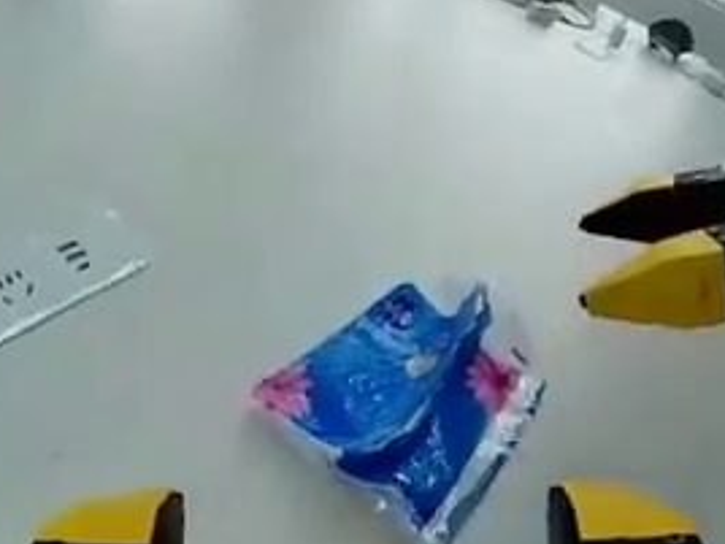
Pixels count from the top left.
**Question:** A point one quarter of the way from the small blue packet at (417, 399) toward the white power strip lies on which side of the small blue packet at (417, 399), left or right?
**Answer:** Left

**Question:** In this frame rotated by 180 degrees, is the white power strip to the left or right of the small blue packet at (417, 399)?
**Answer:** Right

**Question:** If rows were numbered upward starting from the bottom edge, which of the white power strip or the small blue packet at (417, 399) would be in a lower-numbered row?
**Answer:** The small blue packet

**Question:** Counting pixel rows from the top of the image, which of the small blue packet at (417, 399) or the white power strip has the lower row index?
**Answer:** The white power strip

